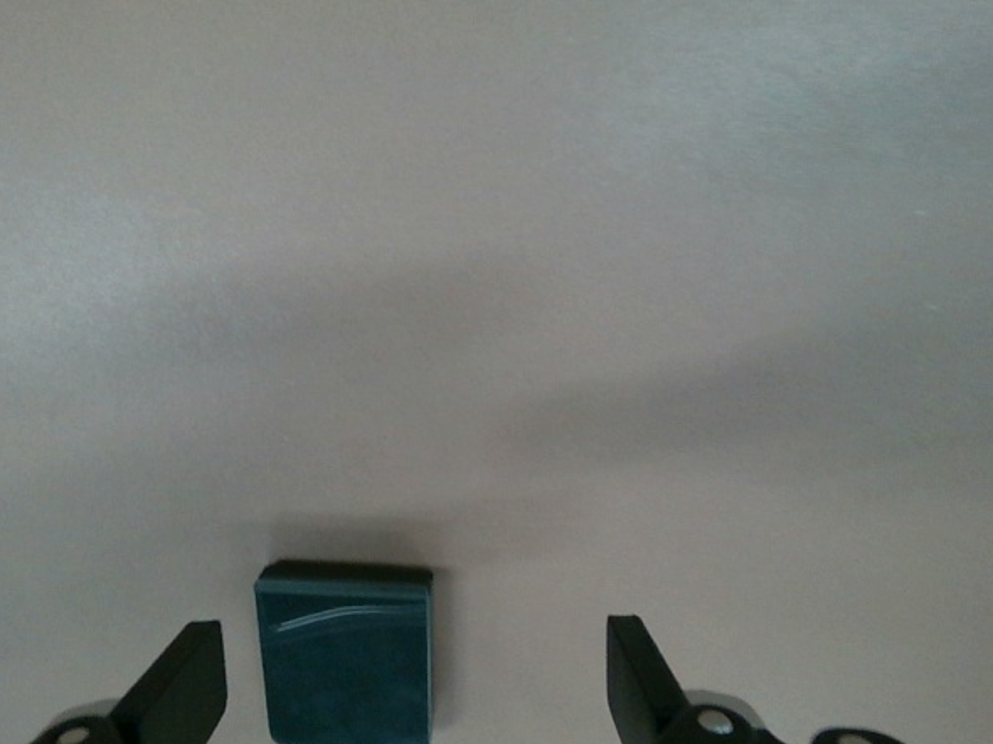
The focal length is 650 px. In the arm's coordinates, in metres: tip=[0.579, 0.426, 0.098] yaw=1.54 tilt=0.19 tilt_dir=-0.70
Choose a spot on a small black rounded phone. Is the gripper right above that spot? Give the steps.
Small black rounded phone: at (347, 680)
Where the gripper would land: (456, 482)
Gap right in the picture ≈ -0.044 m
Gap up in the picture ≈ -0.080 m
Picture right, in the arm's axes = (cos(yaw), sin(yaw)) = (cos(1.54), sin(1.54)) = (0.031, 1.000)
Picture up, in the arm's axes = (-sin(yaw), cos(yaw)) = (-1.000, 0.031)
Move = gap right × picture right + gap up × picture up = -0.044 × (0.031, 1.000) + (-0.080) × (-1.000, 0.031) = (0.079, -0.046) m
Goal = tip + move = (0.579, 0.426) + (0.079, -0.046) = (0.658, 0.380) m
Length of the move = √(0.079² + (-0.046)²) = 0.091 m
Lined up (within 0.02 m)? 0.091 ≥ 0.02, so no
